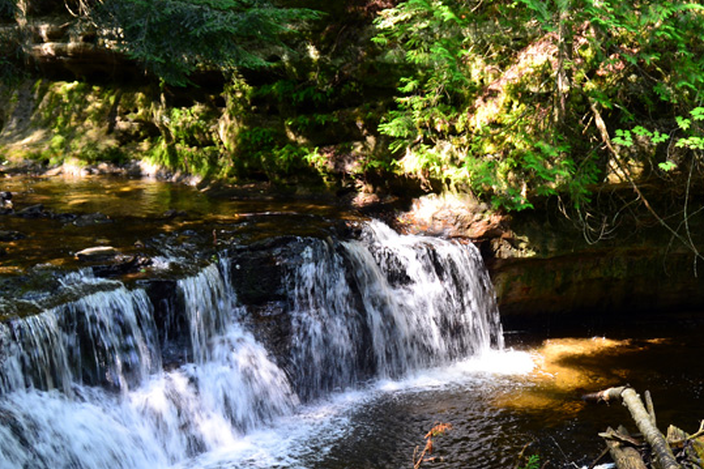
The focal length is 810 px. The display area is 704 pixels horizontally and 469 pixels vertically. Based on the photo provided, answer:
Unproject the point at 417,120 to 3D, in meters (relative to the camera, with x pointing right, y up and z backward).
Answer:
(1.00, 1.64, -11.81)

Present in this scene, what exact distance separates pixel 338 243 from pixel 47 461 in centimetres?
473

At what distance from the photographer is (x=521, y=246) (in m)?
11.5

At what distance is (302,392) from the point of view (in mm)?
10050

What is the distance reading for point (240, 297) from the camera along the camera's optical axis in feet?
33.4

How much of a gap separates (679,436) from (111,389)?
565 cm

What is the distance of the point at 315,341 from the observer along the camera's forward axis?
10360 millimetres

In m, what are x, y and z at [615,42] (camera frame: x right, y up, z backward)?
(3.50, 2.53, -10.38)

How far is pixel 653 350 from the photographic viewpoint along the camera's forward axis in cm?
1078

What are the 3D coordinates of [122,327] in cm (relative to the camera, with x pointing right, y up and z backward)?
(-239, -101, -900)

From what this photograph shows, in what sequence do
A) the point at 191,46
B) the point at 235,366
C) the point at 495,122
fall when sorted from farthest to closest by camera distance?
the point at 495,122 > the point at 235,366 > the point at 191,46

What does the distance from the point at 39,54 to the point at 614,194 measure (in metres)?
12.8

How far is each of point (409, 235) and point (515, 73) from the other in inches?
108

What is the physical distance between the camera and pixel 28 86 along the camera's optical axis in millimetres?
19014

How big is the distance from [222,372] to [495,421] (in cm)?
315

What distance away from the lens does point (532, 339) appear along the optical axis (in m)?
11.7

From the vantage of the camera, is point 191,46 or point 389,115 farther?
point 389,115

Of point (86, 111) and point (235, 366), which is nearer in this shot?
point (235, 366)

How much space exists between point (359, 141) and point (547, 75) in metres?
3.95

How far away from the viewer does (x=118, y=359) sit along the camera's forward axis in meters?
8.82

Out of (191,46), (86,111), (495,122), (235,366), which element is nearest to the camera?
(191,46)

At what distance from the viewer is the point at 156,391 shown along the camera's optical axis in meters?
8.81

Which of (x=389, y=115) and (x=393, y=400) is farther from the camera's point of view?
(x=389, y=115)
